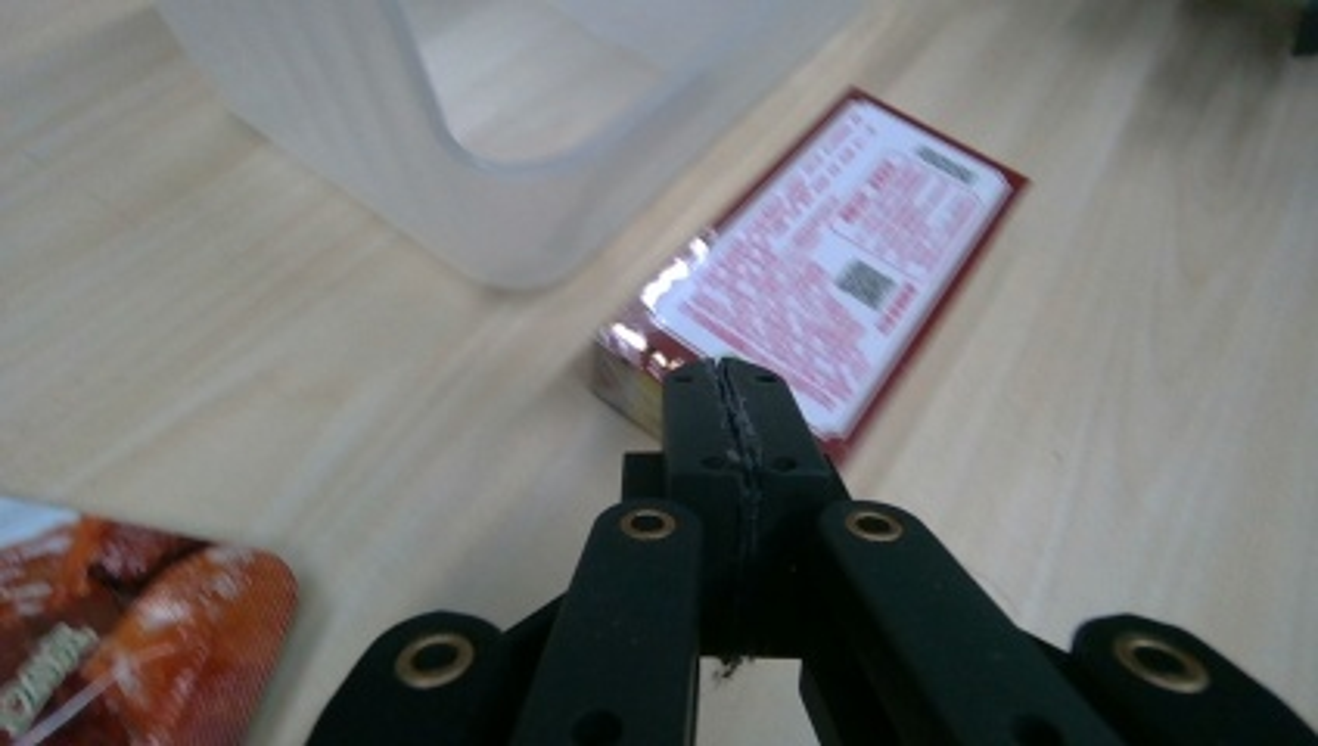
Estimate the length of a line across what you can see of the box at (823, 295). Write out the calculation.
Physical span ≈ 5.6 cm
Edges: (714, 224), (909, 352)
Apparent span = √((909 − 714)² + (352 − 224)²) = 233 px
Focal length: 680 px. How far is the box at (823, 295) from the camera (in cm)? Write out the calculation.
Depth = focal length × physical span / apparent span = 680 × 5.6 / 233 = 16.3 cm
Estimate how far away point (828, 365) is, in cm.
15.0
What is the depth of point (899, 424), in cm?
17.2
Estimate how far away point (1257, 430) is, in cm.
18.1
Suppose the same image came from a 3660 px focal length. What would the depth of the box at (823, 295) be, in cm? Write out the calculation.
Depth = focal length × physical span / apparent span = 3660 × 5.6 / 233 = 88.0 cm
